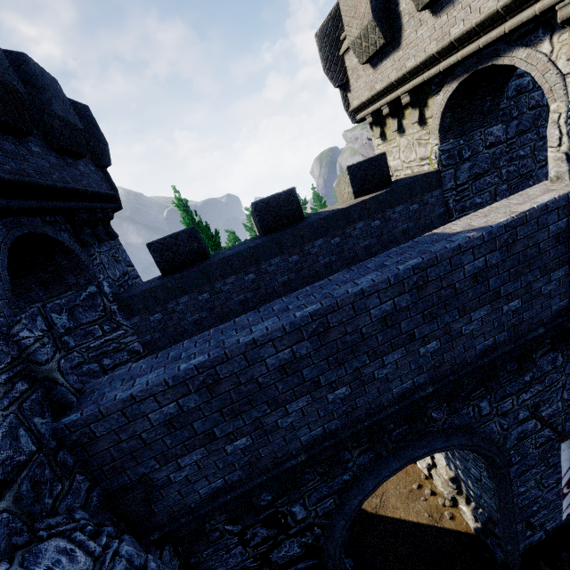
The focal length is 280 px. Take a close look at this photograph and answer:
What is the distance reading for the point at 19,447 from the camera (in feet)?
11.0

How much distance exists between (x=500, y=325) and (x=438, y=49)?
630 centimetres

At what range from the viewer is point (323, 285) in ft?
16.8

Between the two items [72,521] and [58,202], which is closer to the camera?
[72,521]

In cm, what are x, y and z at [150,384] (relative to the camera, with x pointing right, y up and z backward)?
(-193, -143, -409)

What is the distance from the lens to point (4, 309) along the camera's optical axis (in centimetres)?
389

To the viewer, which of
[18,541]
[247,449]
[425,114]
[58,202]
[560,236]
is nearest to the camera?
[18,541]

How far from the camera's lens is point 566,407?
7.61 m

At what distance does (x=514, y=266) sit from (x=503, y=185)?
5.46m

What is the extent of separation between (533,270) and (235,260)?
6.39 meters

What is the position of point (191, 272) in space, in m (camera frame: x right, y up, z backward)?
(-2.40, 0.31, -7.36)

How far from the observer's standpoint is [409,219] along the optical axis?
8547 millimetres

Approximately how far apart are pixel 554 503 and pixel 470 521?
2.81 meters

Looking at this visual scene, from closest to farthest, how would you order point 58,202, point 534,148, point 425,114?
point 58,202 < point 425,114 < point 534,148

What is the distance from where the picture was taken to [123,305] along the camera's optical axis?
7.15 meters

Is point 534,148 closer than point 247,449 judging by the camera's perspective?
No

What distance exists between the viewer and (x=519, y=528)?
8.58 meters

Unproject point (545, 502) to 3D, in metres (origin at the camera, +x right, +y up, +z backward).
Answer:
(7.84, -6.55, -8.58)

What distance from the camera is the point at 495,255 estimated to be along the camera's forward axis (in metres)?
5.05

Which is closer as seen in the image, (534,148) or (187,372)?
(187,372)

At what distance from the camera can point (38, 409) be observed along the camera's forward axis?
3.84 meters

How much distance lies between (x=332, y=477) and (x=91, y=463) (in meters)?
4.37

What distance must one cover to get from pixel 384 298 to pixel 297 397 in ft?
7.17
